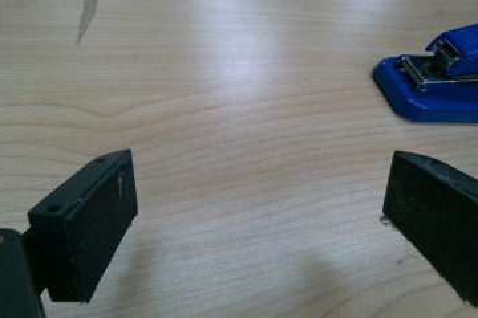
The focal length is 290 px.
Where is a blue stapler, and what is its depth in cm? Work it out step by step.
Pixel: (449, 86)
Endpoints: (442, 33), (442, 121)
Size in the image = 121 - 33 = 88 px
Physical size ≈ 4.8 cm
Distance = focal length · physical size / size in the image = 290 · 4.8 / 88 = 15.8 cm
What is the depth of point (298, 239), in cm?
11.8
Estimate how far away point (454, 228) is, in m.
0.064
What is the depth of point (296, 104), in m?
0.166
